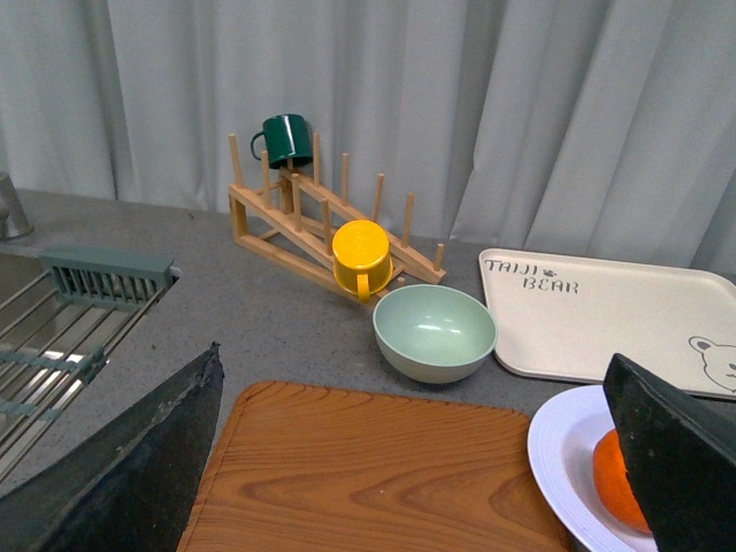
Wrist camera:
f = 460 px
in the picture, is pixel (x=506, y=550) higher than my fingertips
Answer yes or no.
No.
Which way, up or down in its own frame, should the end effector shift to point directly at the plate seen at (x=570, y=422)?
Down.
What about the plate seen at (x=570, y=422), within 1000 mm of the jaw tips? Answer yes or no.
Yes.
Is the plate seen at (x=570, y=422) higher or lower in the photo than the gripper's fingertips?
Lower.
